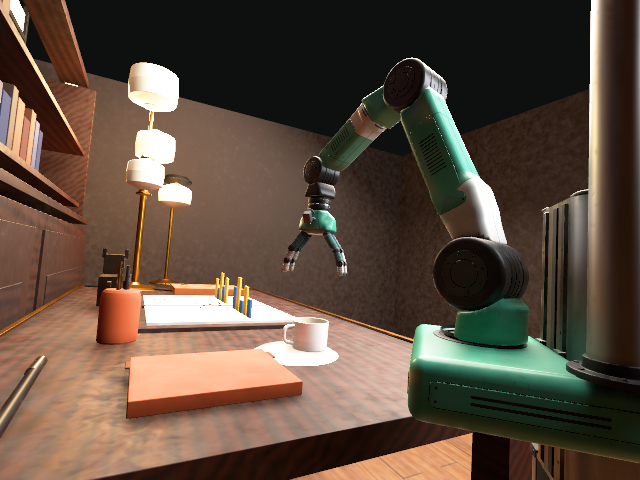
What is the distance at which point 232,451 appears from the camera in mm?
489

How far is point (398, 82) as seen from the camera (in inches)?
26.53

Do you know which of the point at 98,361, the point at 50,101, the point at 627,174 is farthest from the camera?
the point at 50,101

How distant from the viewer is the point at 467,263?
52.7 centimetres

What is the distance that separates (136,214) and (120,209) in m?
0.158

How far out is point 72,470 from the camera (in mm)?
424

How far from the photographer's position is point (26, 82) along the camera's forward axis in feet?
4.789

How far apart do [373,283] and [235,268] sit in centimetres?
211.2

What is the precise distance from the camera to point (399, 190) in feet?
17.963

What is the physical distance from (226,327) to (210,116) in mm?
3507

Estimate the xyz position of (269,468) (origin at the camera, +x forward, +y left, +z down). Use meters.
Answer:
(0.512, 0.076, 0.342)

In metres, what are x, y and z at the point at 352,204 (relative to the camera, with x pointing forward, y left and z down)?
(5.046, -0.479, -0.523)

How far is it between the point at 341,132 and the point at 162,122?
12.229ft

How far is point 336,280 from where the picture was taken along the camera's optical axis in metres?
4.882

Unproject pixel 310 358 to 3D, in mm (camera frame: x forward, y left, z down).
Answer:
(945, 26, 327)

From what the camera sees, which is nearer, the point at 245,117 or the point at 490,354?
the point at 490,354

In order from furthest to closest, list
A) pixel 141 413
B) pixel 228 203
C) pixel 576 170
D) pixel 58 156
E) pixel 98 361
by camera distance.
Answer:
pixel 228 203
pixel 576 170
pixel 58 156
pixel 98 361
pixel 141 413

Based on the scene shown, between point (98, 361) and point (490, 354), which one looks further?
point (98, 361)

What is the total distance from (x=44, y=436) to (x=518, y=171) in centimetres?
430.7

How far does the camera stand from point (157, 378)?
67.5cm

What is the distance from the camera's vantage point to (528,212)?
11.936 ft

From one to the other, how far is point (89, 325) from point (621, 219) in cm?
146.5

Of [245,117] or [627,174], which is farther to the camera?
[245,117]
